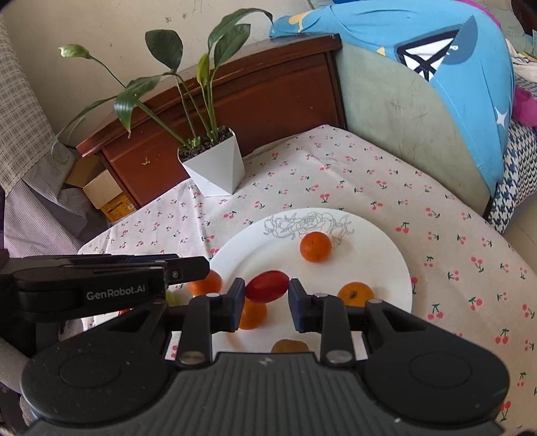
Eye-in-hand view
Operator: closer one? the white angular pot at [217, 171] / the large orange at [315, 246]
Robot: The large orange
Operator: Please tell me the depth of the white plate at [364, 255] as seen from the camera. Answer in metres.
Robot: ~0.22m
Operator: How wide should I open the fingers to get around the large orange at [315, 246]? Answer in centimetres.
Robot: ~3cm
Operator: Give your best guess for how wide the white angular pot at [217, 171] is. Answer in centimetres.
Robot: ~8cm
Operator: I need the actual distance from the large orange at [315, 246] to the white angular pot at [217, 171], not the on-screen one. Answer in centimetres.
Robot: ~20cm
